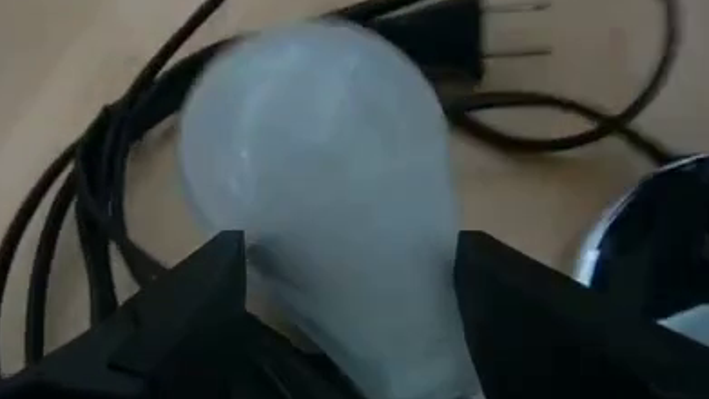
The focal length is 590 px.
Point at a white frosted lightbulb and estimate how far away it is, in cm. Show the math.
Location: (312, 147)
Opposite edges: (298, 23), (341, 367)
Size in pixels = √((341 − 298)² + (367 − 23)²) = 347 px
Real size ≈ 7.4 cm
Depth = focal length × real size ÷ size in pixels = 590 × 7.4 ÷ 347 = 12.6 cm
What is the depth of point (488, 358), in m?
0.090
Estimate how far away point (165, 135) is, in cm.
18.4
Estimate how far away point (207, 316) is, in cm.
7.7
